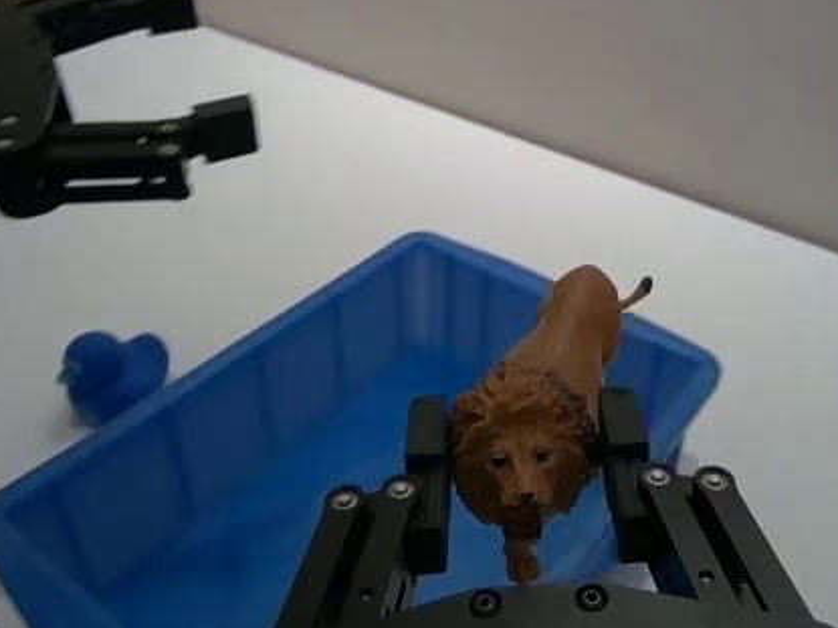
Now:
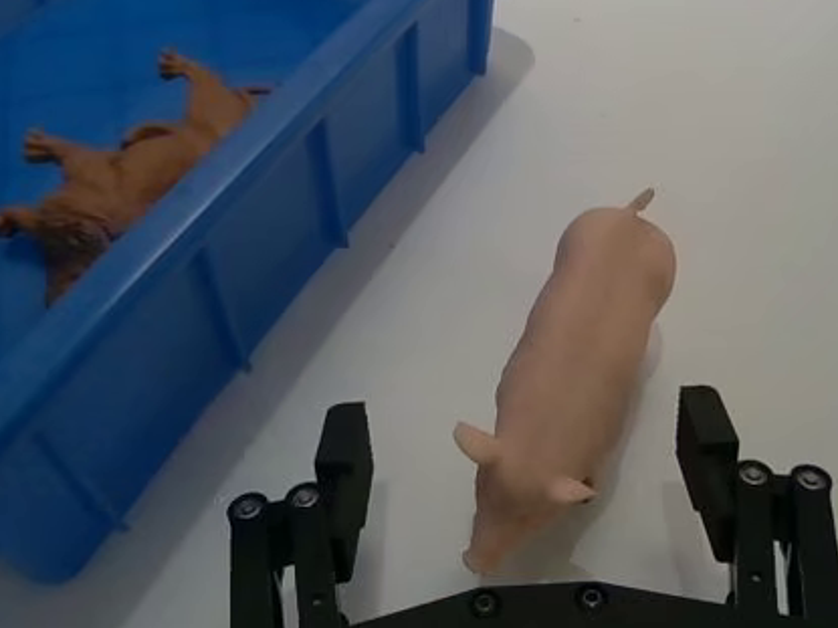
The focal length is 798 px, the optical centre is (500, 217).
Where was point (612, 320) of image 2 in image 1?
out of view
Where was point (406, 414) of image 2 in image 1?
out of view
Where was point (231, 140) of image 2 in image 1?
hidden
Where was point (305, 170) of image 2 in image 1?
hidden
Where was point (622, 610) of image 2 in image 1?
on the gripper
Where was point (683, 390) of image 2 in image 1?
out of view
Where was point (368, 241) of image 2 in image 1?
out of view
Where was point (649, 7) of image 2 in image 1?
[803, 436]
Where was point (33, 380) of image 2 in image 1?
out of view
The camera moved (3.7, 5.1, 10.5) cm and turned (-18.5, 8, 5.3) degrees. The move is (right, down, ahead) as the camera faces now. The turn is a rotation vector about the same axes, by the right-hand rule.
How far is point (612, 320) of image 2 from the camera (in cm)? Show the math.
In image 1: out of view, so can't triangulate
Depth by eye ≈ 17.5 cm
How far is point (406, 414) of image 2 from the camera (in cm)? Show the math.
In image 1: out of view, so can't triangulate
Depth by eye ≈ 20.8 cm
